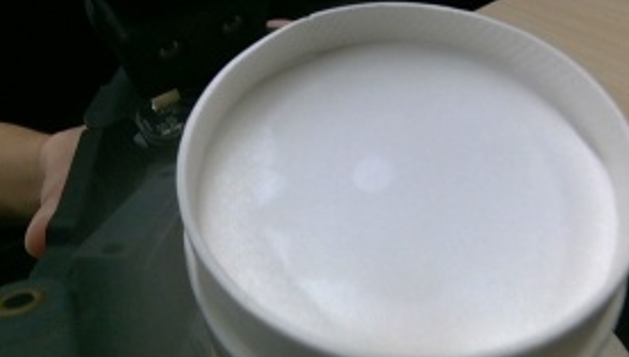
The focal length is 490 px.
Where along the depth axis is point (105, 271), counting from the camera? approximately 2.7 in
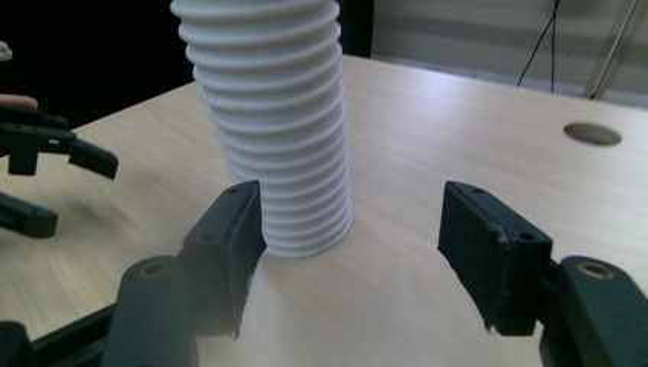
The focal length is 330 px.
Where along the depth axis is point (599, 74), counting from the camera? approximately 47.9 in
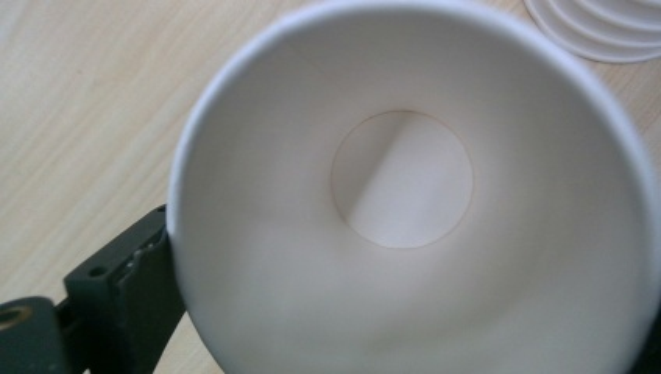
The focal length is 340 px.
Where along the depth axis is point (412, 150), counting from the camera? approximately 5.2 in
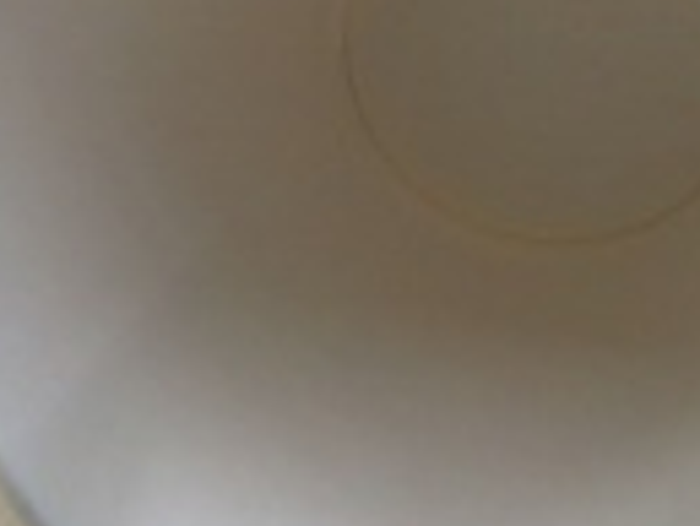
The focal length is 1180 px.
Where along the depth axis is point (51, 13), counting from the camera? approximately 4.1 in
